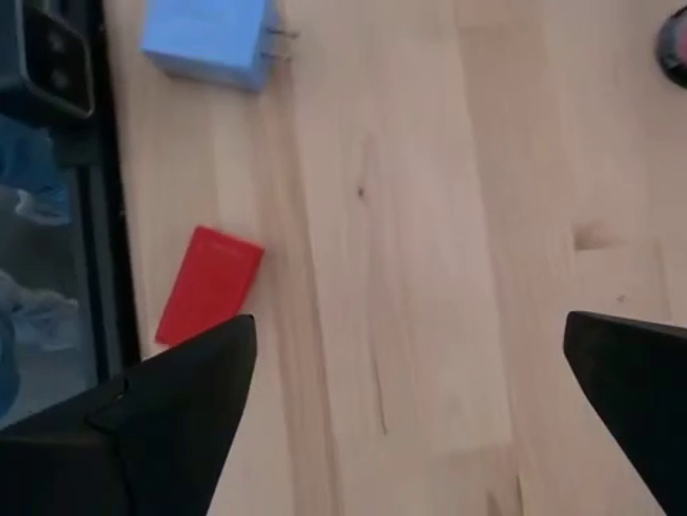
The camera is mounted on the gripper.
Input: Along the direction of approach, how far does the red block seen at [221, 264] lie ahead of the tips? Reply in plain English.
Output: In the gripper's forward direction, the gap from the tips to the red block seen at [221, 264] measures 4.7 in.
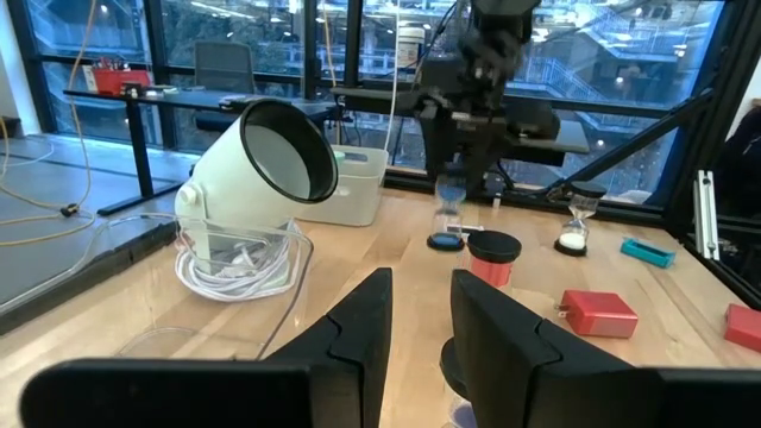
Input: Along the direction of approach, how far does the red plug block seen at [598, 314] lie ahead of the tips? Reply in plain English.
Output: In the gripper's forward direction, the gap from the tips to the red plug block seen at [598, 314] measures 8.8 in.
